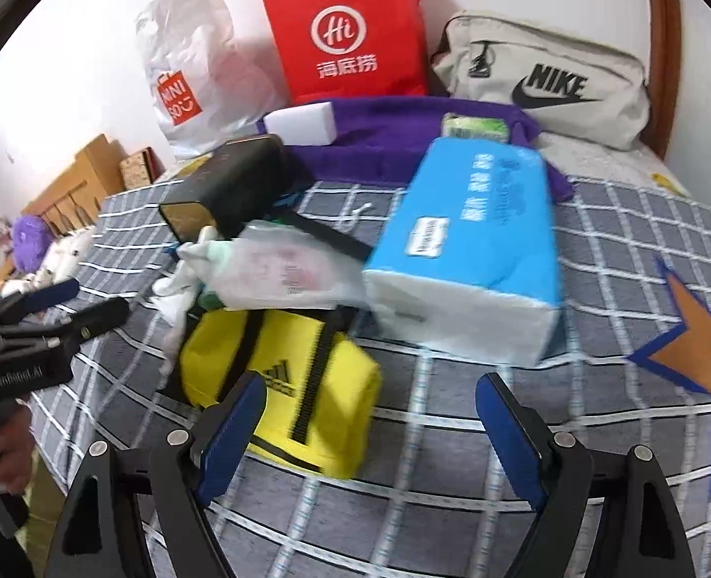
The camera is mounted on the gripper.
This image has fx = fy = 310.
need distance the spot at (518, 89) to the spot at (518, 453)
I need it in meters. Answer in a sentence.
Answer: My estimate is 0.436 m.
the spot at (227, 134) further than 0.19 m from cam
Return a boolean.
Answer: true
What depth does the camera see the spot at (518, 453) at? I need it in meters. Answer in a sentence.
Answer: I'd estimate 0.069 m.
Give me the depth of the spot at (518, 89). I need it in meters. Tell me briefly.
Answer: About 0.309 m.
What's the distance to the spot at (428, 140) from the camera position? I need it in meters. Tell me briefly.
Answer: Approximately 0.327 m.
